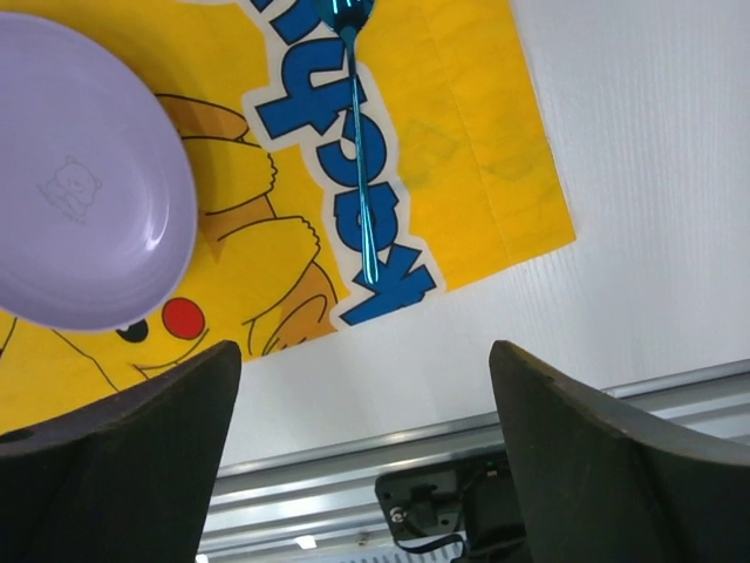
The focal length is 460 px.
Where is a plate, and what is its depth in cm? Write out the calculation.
Location: (82, 188)
Endpoints: (99, 46), (99, 330)
Apparent size = 330 - 46 = 284 px
Actual size ≈ 18.5 cm
Distance from the camera = focal length × actual size / apparent size = 460 × 18.5 / 284 = 30.0 cm
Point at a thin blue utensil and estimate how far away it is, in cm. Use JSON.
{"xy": [361, 164], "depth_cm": 29.6}
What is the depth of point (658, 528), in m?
0.06
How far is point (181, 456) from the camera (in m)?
0.10
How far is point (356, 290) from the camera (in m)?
0.33
